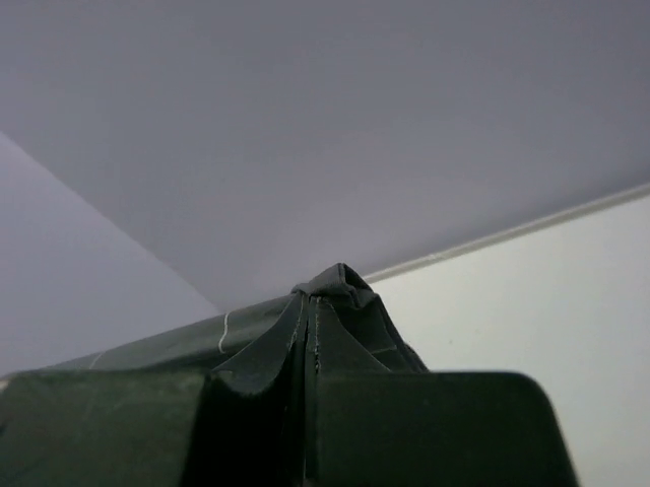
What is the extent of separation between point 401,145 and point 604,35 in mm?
299

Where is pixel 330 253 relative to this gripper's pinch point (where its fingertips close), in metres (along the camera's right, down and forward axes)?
(0.013, -0.005, 0.722)

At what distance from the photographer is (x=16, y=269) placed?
2.554 ft

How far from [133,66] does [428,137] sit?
1.622ft

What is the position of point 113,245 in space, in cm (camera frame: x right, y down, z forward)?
(-51.3, -0.4, 95.8)

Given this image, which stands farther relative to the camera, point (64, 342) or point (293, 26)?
point (64, 342)

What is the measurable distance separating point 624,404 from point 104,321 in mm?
936

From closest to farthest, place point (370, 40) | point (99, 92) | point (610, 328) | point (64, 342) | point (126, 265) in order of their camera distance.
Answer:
point (610, 328) → point (370, 40) → point (99, 92) → point (64, 342) → point (126, 265)

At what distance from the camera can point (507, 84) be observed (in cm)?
57.1

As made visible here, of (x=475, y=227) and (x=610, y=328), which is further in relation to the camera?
(x=475, y=227)

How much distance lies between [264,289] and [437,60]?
0.65 metres

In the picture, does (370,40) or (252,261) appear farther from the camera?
(252,261)

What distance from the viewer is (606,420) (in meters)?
0.44

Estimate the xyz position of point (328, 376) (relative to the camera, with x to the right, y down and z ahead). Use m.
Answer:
(0.000, 0.011, 0.034)

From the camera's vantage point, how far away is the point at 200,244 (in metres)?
0.93

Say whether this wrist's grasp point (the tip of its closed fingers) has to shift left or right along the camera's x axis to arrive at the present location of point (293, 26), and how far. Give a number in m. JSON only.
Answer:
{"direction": "left", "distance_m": 0.043}

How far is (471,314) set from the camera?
649 mm

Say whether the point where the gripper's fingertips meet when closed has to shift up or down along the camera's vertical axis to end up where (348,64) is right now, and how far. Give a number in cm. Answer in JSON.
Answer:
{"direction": "up", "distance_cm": 28.9}

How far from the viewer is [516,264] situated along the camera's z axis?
664 millimetres

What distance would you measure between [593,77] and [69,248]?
3.329 ft

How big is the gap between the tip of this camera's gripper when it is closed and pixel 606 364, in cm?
49.1

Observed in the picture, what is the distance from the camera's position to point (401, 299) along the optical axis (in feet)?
2.53

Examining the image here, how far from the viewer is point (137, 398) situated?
0.107 feet

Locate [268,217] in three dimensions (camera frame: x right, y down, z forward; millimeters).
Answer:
(-121, -60, 833)

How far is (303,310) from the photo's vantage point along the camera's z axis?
119 millimetres

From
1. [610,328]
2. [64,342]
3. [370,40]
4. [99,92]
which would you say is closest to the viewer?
[610,328]

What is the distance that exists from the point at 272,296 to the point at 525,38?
750 mm
